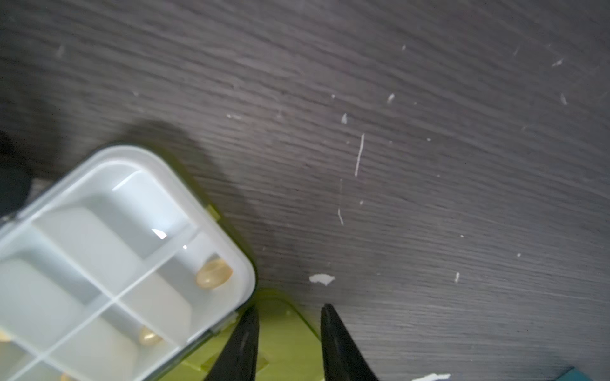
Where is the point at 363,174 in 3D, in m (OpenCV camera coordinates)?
(0.029, -0.007, 0.091)

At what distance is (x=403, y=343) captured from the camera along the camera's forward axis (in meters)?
0.122

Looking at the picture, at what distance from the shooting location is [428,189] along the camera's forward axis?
99mm

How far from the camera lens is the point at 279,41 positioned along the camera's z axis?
7.2 centimetres

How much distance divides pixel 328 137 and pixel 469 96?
0.209 ft

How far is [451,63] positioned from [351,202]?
65 mm

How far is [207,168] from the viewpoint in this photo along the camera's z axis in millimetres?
79

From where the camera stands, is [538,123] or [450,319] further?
[450,319]

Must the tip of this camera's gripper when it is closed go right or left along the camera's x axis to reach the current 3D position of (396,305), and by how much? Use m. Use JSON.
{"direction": "right", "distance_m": 0.053}

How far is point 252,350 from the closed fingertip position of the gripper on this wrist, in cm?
2.4

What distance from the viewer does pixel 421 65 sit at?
8.3 cm

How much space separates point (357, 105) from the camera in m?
0.083

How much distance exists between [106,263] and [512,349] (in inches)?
9.16

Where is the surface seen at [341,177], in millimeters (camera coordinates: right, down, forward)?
(19, -5, 89)

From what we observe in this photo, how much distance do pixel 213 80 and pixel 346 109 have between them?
0.049 metres

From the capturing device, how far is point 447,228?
10.7 cm

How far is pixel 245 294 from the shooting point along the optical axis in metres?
0.088

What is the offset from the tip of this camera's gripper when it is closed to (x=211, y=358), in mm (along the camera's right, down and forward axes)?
(-40, 22, 4)

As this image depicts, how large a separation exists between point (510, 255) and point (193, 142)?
17.0 centimetres

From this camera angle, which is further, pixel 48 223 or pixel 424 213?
pixel 424 213

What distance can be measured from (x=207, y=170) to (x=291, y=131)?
34 mm

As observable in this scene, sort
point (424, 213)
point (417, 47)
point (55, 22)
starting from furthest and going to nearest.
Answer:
point (424, 213), point (417, 47), point (55, 22)

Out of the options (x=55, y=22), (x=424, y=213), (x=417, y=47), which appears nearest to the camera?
(x=55, y=22)

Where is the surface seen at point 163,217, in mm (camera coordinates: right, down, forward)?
(-49, 9, 79)

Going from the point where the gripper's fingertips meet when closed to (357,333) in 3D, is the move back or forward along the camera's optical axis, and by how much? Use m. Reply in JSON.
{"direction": "back", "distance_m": 0.021}

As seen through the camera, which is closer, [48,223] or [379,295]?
[48,223]

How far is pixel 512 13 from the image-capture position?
85 millimetres
